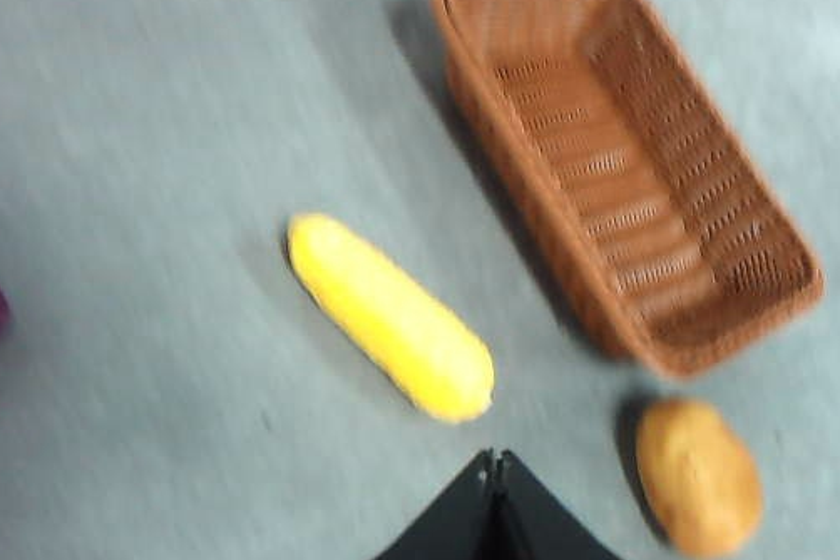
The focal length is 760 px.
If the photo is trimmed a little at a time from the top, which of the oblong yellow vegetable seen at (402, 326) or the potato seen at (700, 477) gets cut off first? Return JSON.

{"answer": "the oblong yellow vegetable"}

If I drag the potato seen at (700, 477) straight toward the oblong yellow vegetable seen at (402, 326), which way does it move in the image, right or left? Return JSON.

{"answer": "left"}

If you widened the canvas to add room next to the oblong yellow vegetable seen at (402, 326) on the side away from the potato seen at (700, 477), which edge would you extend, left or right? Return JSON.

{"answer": "left"}

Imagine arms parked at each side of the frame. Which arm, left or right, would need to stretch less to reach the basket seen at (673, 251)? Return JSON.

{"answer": "right"}

